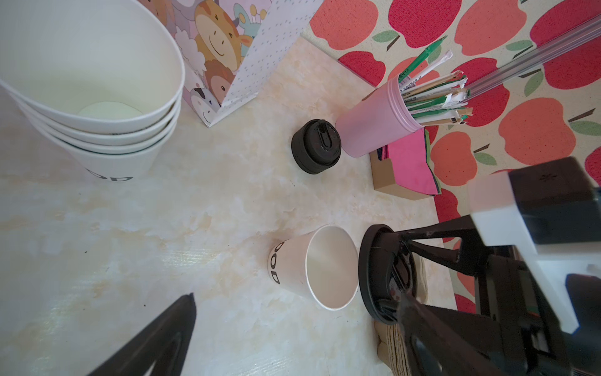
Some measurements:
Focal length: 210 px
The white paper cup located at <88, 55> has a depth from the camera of 15.6 cm.
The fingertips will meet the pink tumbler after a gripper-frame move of 16.0 cm right, 0.5 cm up and 35.2 cm forward.
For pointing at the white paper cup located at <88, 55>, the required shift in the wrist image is up.
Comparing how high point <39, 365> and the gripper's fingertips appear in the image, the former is lower.
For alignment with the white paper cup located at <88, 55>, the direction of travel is left.
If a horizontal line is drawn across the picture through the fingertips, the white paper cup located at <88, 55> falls above it.
